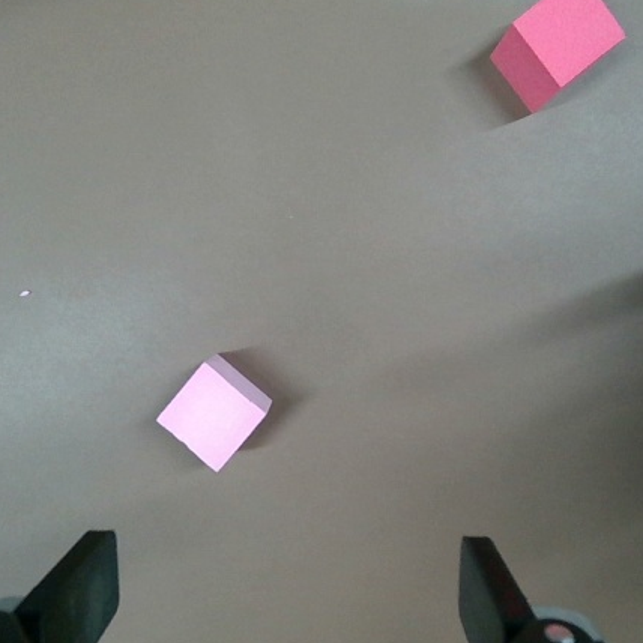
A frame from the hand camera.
If you pull the pink block at (220, 407) toward the centre of the photo, on which side of it are you, right or left?
A) right
B) left
A) right

If this image were rotated 180 degrees, which side of the pink block at (220, 407) would the gripper be on, left or right?
A) left
B) right
A) left

Suppose the picture is rotated 270 degrees clockwise. Is the pink cube at (564, 35) then in the top or bottom half?
A) top
B) bottom
A) top

Suppose a grasp at the current spot misses the pink cube at (564, 35). Seen from the camera, which side of the empty grasp is the pink cube at (564, 35) on, right or left?
A) right
B) left
A) right

